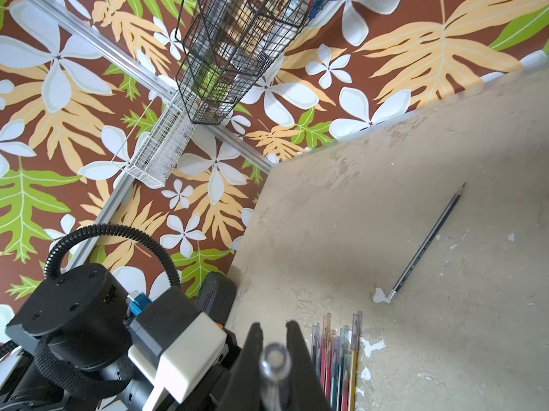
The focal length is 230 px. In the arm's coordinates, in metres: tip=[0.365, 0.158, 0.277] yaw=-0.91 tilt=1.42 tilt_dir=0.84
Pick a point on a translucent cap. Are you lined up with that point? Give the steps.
Translucent cap: at (274, 359)
Going straight down, the gripper lands: below the picture
Offset right in the picture: about 0.019 m
Offset up in the picture: about -0.016 m, ignoring height (the point only appears above the landing spot because of the viewpoint)
Picture right, in the arm's axes = (cos(yaw), sin(yaw)) = (cos(-0.91), sin(-0.91)) = (0.614, -0.790)
Picture up, in the arm's axes = (-sin(yaw), cos(yaw)) = (0.790, 0.614)
Move = offset right * picture right + offset up * picture up = 0.019 * (0.614, -0.790) + (-0.016) * (0.790, 0.614) = (-0.001, -0.025) m
Goal = tip + move = (0.365, 0.158) + (-0.001, -0.025) = (0.364, 0.133) m
Distance to move = sqrt((-0.001)^2 + (-0.025)^2) = 0.025 m
Lined up (within 0.02 m)? 0.025 >= 0.02, so no
